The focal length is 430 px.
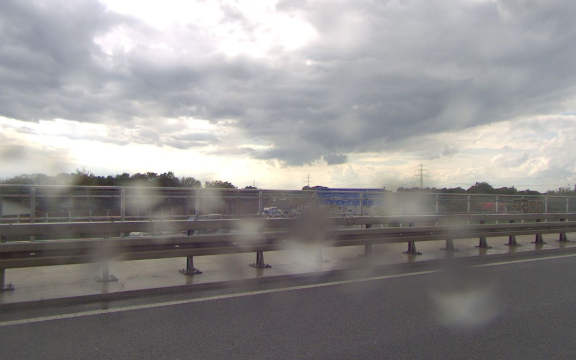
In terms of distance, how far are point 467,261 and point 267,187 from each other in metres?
5.10

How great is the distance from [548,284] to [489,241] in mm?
4837

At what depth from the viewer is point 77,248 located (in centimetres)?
560

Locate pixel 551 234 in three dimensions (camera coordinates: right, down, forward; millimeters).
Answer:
(8216, 1659, 14210)

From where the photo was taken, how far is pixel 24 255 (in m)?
5.17

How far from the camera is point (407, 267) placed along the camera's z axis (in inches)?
321

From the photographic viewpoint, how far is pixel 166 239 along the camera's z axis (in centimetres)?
627

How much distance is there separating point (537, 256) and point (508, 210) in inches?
90.3

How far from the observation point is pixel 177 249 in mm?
6378

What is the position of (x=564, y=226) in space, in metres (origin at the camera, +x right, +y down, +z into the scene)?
(7.92, 1.30, 13.06)

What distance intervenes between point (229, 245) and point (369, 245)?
14.2 ft

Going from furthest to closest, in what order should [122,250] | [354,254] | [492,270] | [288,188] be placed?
[288,188]
[354,254]
[492,270]
[122,250]

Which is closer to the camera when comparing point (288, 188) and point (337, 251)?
point (337, 251)

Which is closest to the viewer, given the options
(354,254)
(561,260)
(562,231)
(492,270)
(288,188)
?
(492,270)

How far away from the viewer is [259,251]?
764 cm

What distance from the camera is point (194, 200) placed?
1030 cm

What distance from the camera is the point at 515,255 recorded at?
9.88 metres

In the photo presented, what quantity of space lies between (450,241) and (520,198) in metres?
9.11

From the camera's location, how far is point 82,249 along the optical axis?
18.6ft

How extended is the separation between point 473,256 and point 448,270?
2094 millimetres

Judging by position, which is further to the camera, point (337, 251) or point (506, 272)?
point (337, 251)

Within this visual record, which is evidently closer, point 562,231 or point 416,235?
point 416,235

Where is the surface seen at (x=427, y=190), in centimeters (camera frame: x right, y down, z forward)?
(480, 35, 1535)
